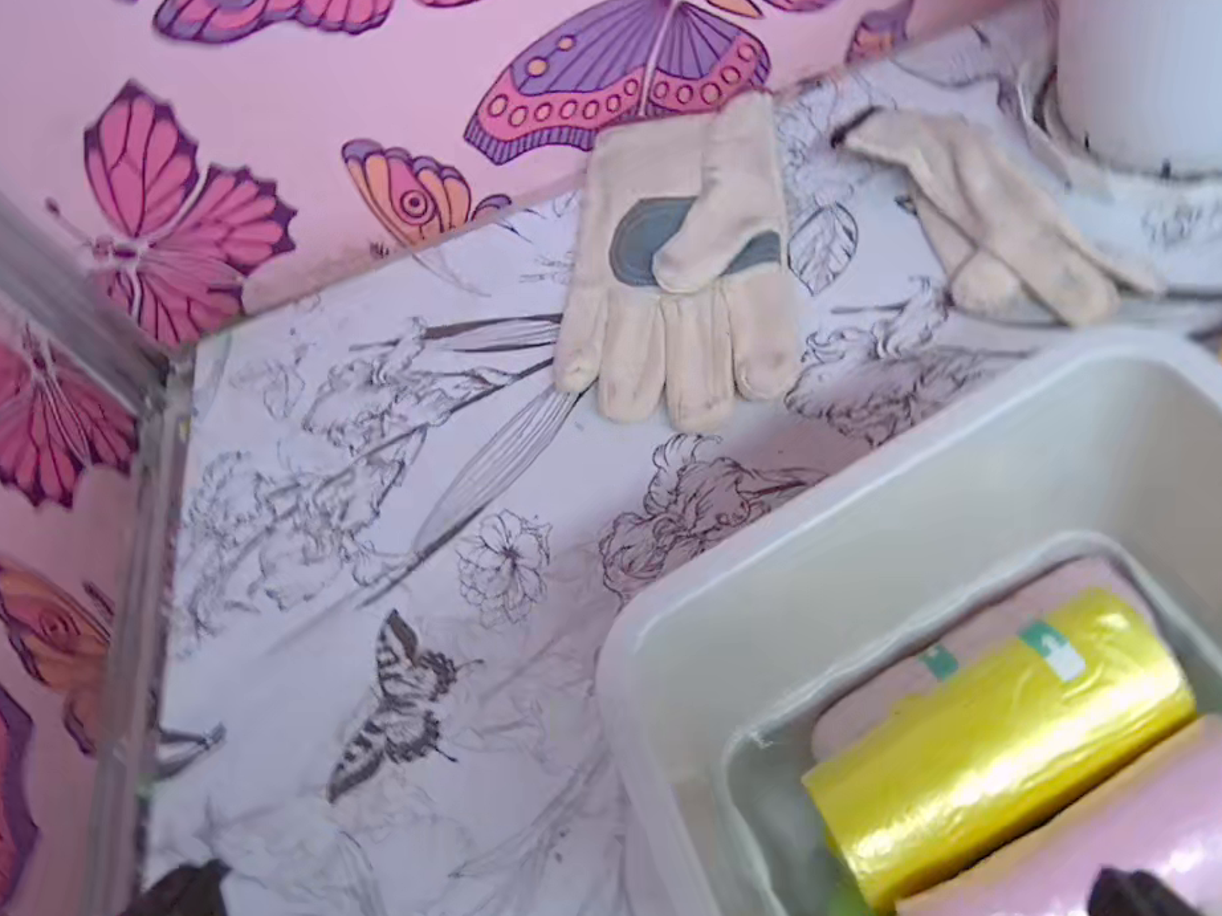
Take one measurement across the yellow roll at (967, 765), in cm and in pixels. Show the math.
True span ≈ 12.2 cm
Edge pixels: (836, 848), (1162, 643)
Span in pixels = √((1162 - 836)² + (848 - 643)²) = 385 px
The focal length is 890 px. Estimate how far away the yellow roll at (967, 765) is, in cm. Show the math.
Distance from the camera = focal length × true span / span in pixels = 890 × 12.2 / 385 = 28.2 cm
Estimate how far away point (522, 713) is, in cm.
42.5
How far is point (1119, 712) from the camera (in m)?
0.283
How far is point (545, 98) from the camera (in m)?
0.577
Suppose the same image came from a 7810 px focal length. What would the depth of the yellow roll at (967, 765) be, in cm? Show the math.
Distance from the camera = focal length × true span / span in pixels = 7810 × 12.2 / 385 = 247.5 cm
